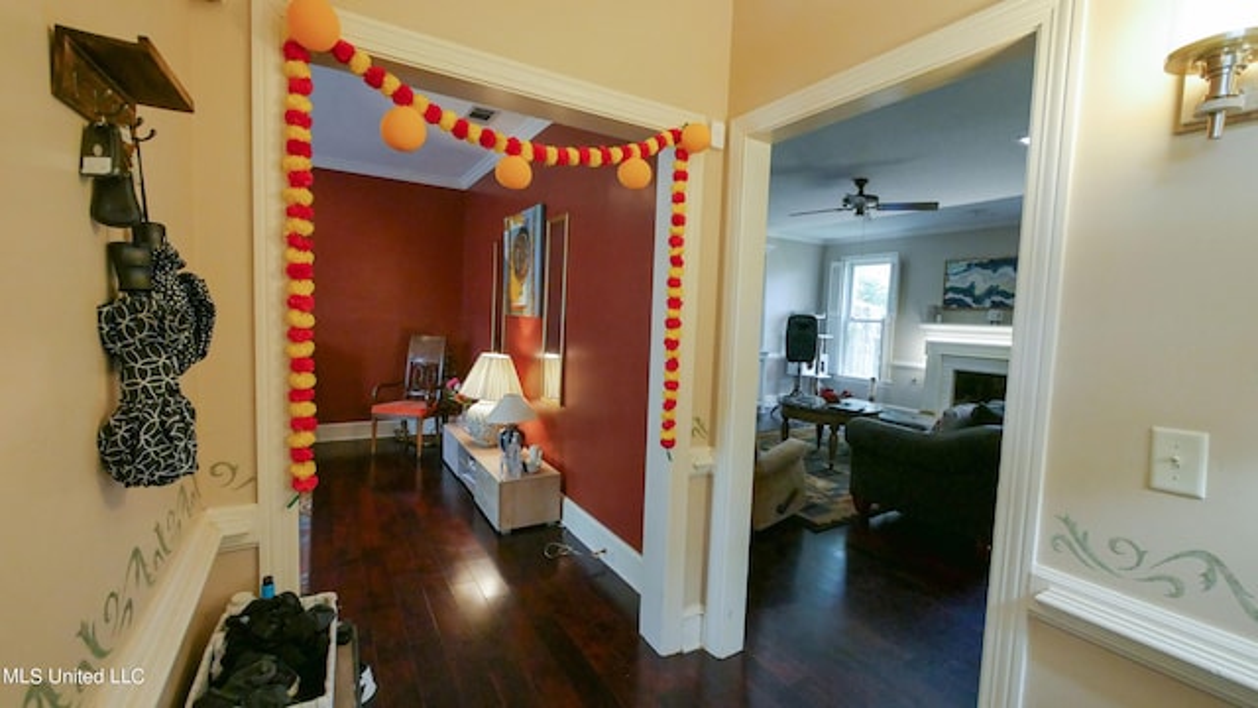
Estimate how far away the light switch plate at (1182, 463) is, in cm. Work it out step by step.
Endpoints: (1178, 428), (1178, 495)
Actual span: about 12.8 cm
Span in the image = 495 - 428 = 67 px
Focal length: about 530 px
Distance = focal length * actual span / span in the image = 530 * 12.8 / 67 = 101.3 cm
